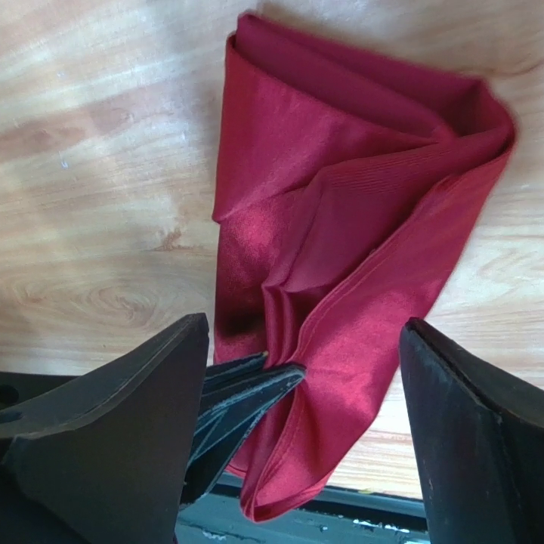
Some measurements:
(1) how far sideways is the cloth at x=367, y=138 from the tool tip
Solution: 2.1 centimeters to the right.
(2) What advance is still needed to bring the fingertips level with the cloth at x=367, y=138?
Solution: Approx. 5.1 centimeters.
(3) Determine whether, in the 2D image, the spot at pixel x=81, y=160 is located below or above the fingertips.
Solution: Above.
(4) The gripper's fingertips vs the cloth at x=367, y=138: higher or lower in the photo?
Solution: Lower.
